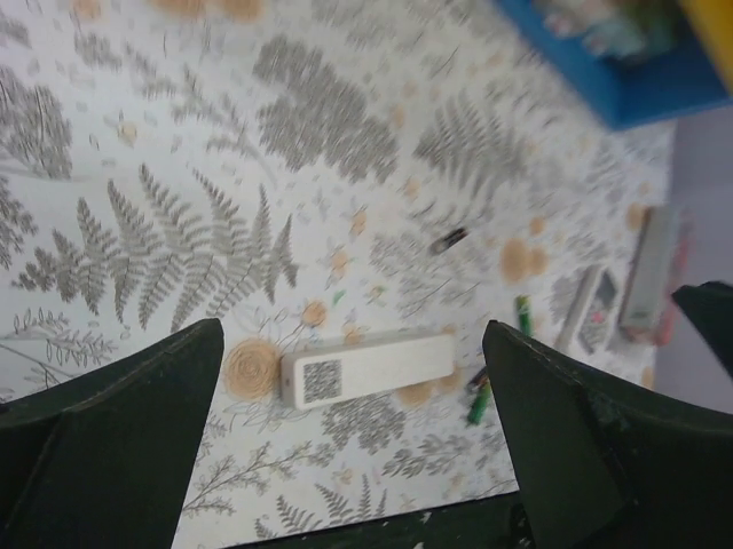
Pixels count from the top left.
<question>sideways move needed to align with the green battery at x=522, y=300? A rough figure will do. Tell me briefly.</question>
<answer>Roughly 168 mm to the right.</answer>
<question>Camera distance of the green battery at x=522, y=300? A rough figure will do. Tell me briefly.</question>
<answer>Its depth is about 457 mm.</answer>
